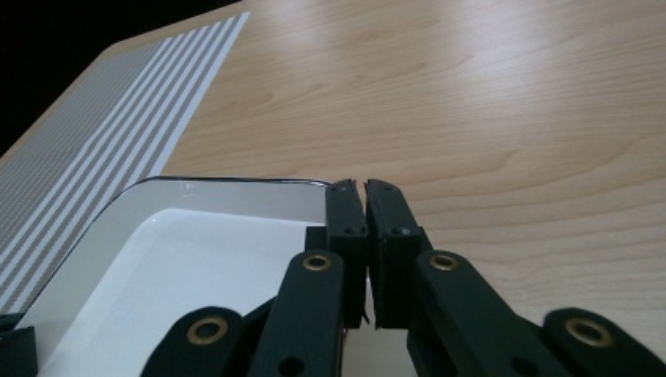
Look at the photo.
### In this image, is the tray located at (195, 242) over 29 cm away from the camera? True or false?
false

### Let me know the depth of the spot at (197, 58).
42.0 cm

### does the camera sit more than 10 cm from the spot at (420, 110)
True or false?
true

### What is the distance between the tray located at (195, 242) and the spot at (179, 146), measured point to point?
17.0 cm

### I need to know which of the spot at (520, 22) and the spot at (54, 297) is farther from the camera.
the spot at (520, 22)

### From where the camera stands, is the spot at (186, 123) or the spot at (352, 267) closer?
the spot at (352, 267)

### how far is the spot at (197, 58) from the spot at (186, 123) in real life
13.2 cm

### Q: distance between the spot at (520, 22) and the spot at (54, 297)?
32.5 cm

